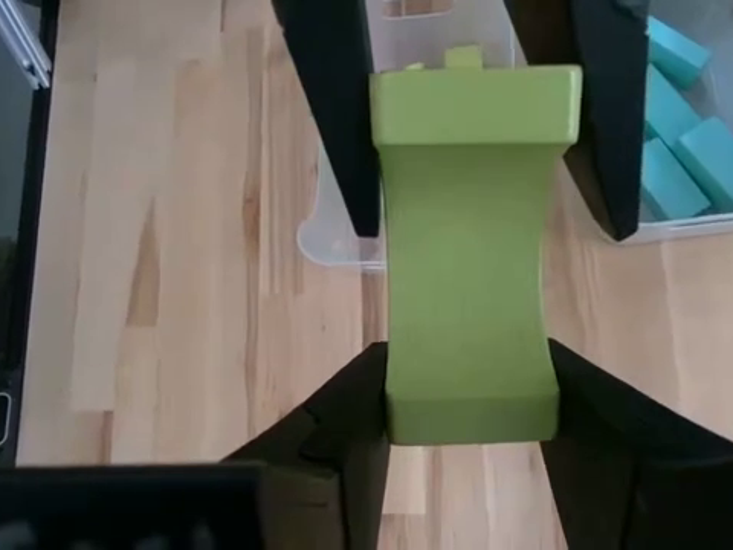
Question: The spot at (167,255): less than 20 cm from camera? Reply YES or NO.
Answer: NO.

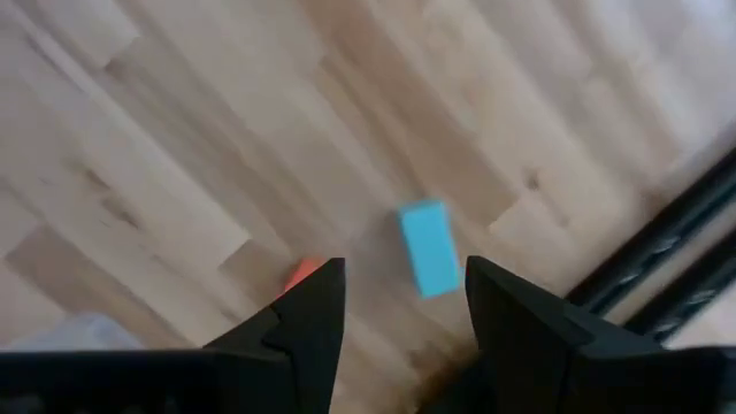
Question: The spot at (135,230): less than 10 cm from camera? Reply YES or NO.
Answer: NO.

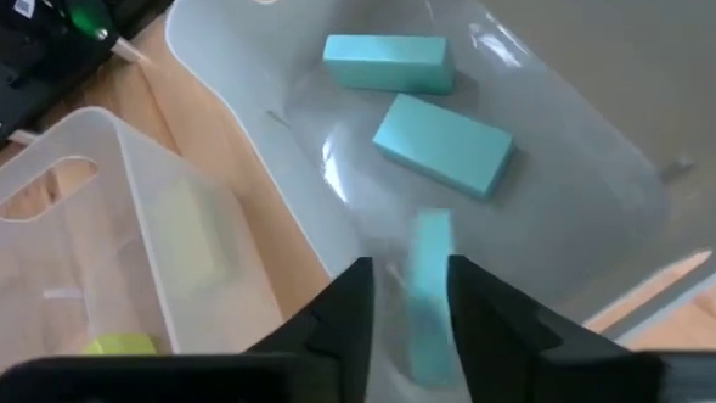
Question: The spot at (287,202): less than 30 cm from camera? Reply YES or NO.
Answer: YES.

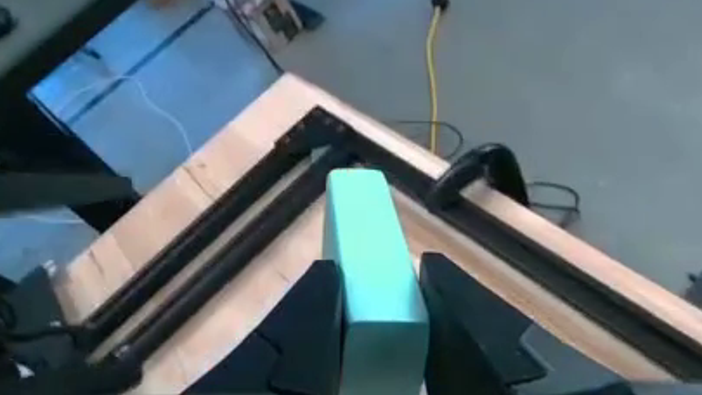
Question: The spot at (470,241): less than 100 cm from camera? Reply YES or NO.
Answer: YES.

